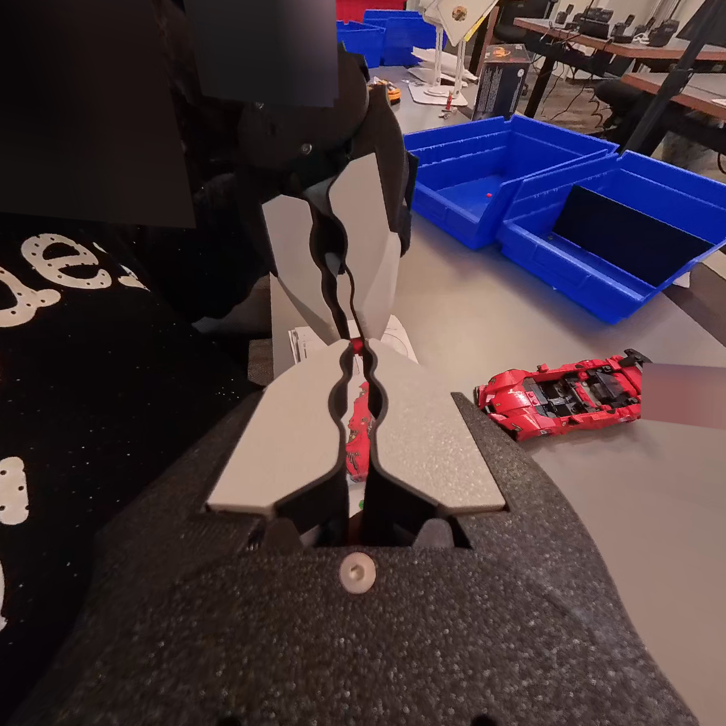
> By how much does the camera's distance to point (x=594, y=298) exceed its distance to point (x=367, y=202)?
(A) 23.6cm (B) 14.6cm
(A) 23.6cm
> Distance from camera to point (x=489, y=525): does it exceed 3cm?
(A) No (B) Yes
(B) Yes
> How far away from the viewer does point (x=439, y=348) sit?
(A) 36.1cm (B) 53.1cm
(A) 36.1cm
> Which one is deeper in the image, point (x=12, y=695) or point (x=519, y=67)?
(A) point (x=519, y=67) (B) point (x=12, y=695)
(A) point (x=519, y=67)
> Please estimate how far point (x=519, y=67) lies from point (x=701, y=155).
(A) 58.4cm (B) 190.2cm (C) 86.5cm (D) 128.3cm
(B) 190.2cm
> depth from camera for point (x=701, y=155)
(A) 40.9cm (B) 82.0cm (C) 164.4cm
(C) 164.4cm
